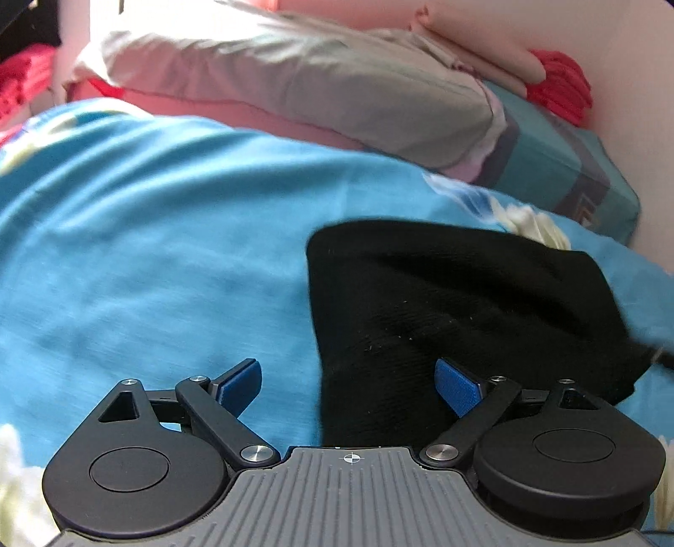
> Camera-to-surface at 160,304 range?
17.0 centimetres.
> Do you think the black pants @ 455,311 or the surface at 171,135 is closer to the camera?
The black pants @ 455,311.
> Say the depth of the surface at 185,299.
17.6 centimetres.
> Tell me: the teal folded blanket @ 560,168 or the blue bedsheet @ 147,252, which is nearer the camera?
The blue bedsheet.
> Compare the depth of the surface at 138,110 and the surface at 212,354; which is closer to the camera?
The surface at 212,354.
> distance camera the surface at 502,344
16.7 centimetres.
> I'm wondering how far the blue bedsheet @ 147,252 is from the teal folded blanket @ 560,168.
92.6 centimetres.
